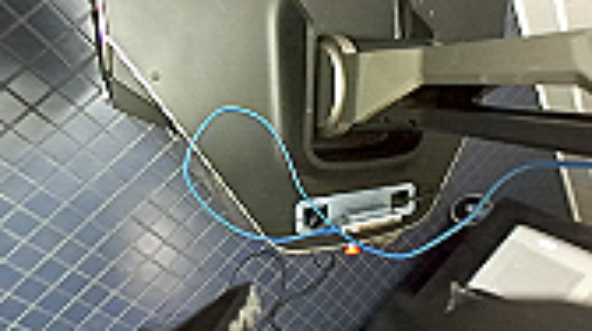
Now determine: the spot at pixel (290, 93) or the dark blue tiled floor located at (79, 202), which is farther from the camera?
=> dark blue tiled floor located at (79, 202)
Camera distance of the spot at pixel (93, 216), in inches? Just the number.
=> 25.6
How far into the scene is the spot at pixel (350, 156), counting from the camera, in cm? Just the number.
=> 46.1
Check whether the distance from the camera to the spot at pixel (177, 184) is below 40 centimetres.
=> No.
